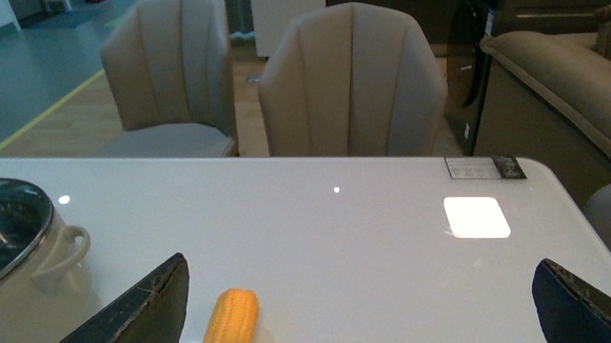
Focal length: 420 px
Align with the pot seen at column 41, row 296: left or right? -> Left, judging by the image.
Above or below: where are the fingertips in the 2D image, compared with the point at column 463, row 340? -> In the 2D image, the fingertips are above the point at column 463, row 340.
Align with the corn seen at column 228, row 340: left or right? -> Left, judging by the image.
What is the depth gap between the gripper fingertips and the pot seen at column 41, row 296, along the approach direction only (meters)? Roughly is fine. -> The pot seen at column 41, row 296 is 0.22m ahead.
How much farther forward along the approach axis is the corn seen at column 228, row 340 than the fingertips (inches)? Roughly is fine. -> Approximately 8in.
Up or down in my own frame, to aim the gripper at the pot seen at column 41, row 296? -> In the gripper frame, the vertical direction toward the pot seen at column 41, row 296 is down.
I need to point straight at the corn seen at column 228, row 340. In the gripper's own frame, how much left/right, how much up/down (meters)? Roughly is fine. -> It's 0.11m to the left and 0.28m down in the gripper's frame.
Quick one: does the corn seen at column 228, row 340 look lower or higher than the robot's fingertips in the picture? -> The corn seen at column 228, row 340 is lower in the picture.
